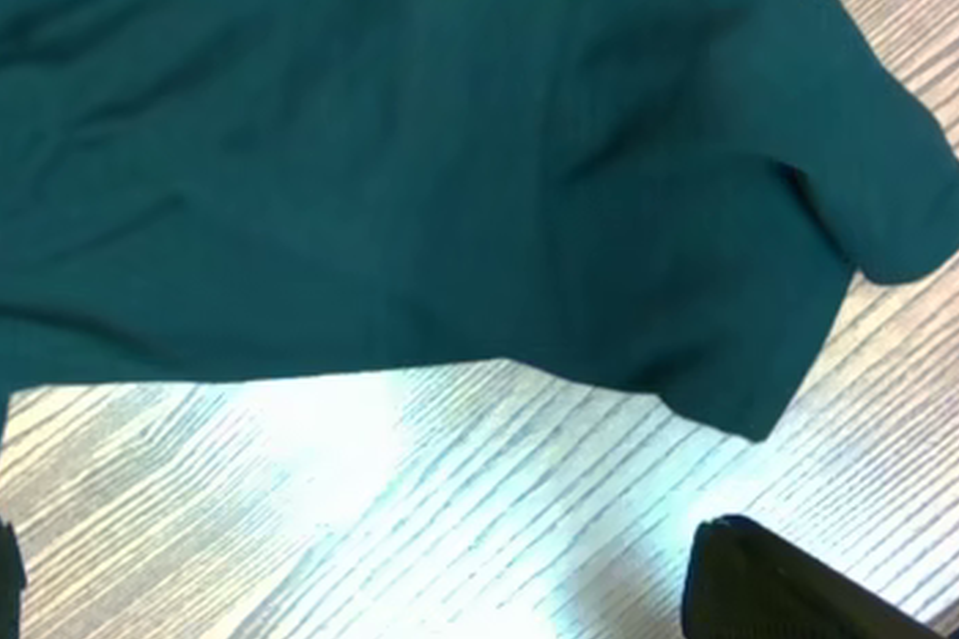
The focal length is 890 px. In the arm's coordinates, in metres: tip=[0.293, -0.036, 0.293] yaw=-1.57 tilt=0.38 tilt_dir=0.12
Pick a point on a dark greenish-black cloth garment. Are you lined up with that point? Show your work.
Dark greenish-black cloth garment: pixel (154, 61)
Where the gripper would land: (388, 277)
Error right in the picture ≈ -0.105 m
Error up in the picture ≈ 0.096 m
Picture right, in the arm's axes = (cos(yaw), sin(yaw)) = (cos(-1.57), sin(-1.57)) = (0.001, -1.000)
Picture up, in the arm's axes = (-sin(yaw), cos(yaw)) = (1.000, 0.001)
Move = error right × picture right + error up × picture up = -0.105 × (0.001, -1.000) + 0.096 × (1.000, 0.001) = (0.096, 0.105) m
Goal = tip + move = (0.293, -0.036) + (0.096, 0.105) = (0.389, 0.069) m
Distance to move = √(0.096² + 0.105²) = 0.142 m
Lined up (within 0.02 m)? 0.142 ≥ 0.02, so no
